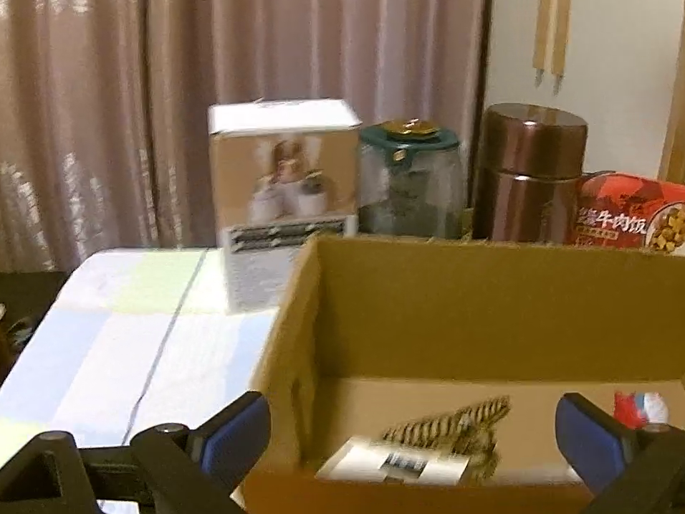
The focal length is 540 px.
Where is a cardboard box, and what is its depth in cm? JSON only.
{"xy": [283, 163], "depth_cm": 45.3}
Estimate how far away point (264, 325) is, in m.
0.496
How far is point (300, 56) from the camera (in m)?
1.268
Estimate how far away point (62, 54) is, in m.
1.106
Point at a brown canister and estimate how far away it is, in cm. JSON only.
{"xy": [529, 153], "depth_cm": 50.4}
